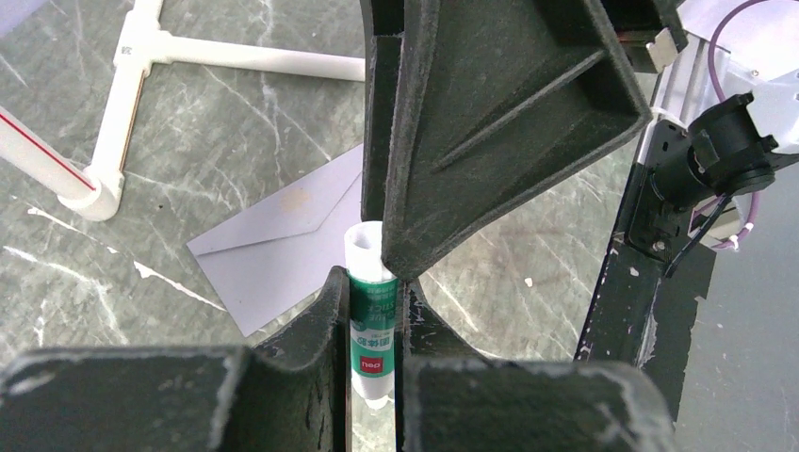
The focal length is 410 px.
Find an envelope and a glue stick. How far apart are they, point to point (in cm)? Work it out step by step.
Envelope: at (268, 254), depth ≈ 40.5 cm
Glue stick: at (373, 282), depth ≈ 12.5 cm
Offset across the image ≈ 12.3 cm
Depth offset = 40.5 − 12.5 = 28.0 cm
Straight-line distance = √(offset across the image² + depth offset²) = √(12.3² + 28.0²) = 30.6 cm
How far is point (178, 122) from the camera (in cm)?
43.9
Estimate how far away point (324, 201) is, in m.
0.433
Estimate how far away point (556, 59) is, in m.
0.102
